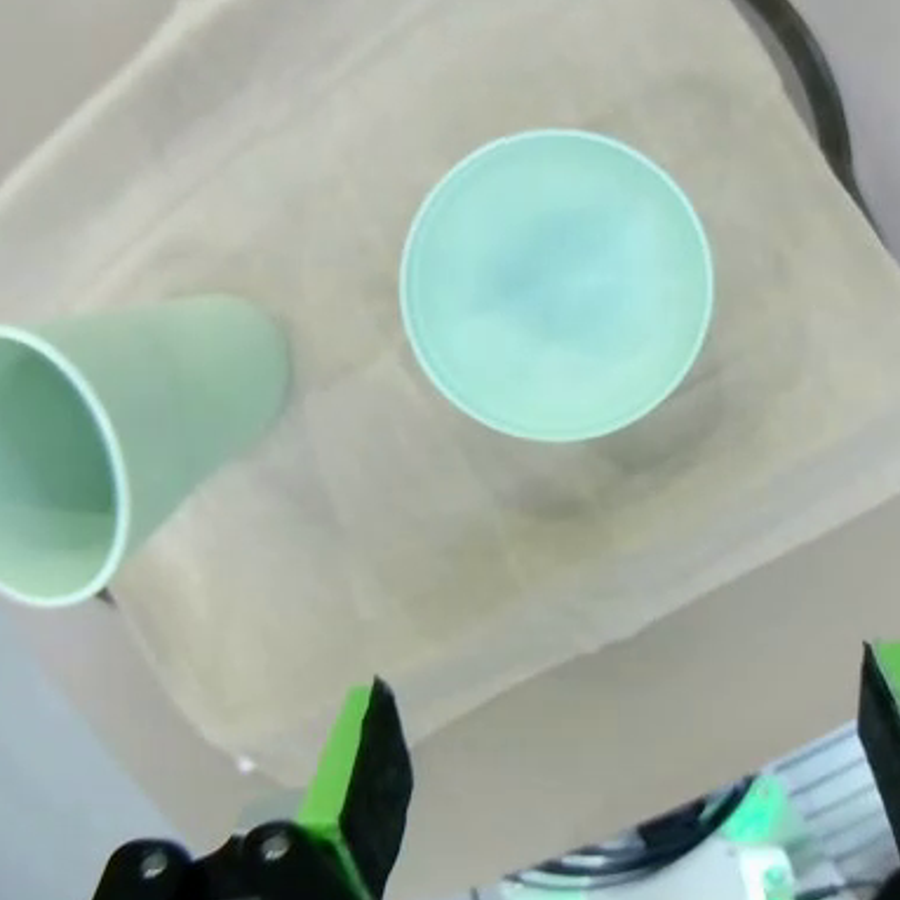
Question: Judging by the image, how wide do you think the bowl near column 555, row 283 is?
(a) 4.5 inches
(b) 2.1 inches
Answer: a

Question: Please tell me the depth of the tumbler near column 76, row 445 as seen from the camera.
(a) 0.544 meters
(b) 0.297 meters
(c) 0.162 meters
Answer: b

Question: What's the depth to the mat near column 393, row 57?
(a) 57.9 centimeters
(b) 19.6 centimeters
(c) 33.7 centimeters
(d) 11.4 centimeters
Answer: c

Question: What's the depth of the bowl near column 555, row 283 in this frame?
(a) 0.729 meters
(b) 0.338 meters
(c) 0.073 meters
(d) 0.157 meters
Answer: b

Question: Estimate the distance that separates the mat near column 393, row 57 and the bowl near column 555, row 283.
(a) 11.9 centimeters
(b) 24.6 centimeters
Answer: a

